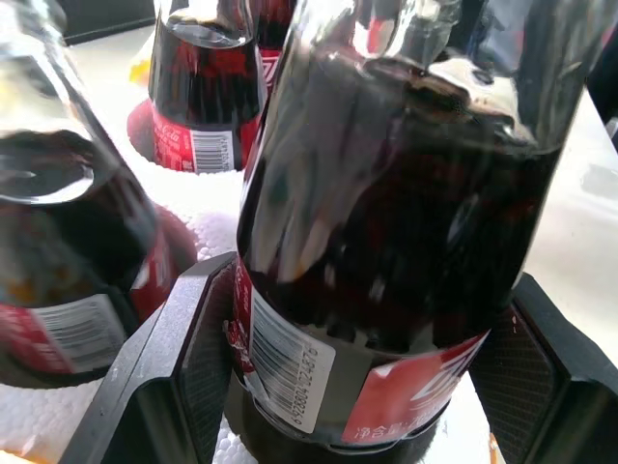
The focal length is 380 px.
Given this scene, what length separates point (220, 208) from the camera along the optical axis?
0.489 feet

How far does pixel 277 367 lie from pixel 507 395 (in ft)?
0.142

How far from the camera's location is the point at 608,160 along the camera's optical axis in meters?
0.416

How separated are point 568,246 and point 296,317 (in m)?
0.325

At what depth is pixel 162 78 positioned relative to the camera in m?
0.146

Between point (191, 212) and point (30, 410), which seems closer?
point (30, 410)

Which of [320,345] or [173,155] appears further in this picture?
[173,155]

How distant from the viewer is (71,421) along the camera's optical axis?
96mm

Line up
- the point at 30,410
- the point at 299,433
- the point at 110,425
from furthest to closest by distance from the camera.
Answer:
the point at 30,410
the point at 299,433
the point at 110,425

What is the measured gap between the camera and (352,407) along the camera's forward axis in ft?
0.220

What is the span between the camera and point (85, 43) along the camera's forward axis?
0.390m

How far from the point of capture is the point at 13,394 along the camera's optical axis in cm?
10.0

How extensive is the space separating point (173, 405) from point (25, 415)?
0.066 meters

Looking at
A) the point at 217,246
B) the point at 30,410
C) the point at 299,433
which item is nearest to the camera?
the point at 299,433

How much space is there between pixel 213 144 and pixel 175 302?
0.096m

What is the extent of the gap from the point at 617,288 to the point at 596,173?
0.545ft

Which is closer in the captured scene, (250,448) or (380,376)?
(380,376)

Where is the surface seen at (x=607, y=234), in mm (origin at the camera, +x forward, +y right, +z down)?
(326, 259, 1)

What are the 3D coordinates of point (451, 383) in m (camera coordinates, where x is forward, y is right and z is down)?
(0.072, 0.027, 0.028)

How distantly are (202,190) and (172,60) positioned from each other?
50 mm

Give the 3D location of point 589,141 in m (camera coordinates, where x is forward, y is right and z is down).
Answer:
(0.438, 0.327, -0.108)

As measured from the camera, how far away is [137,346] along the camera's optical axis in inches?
2.53

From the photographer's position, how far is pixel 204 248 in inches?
5.43
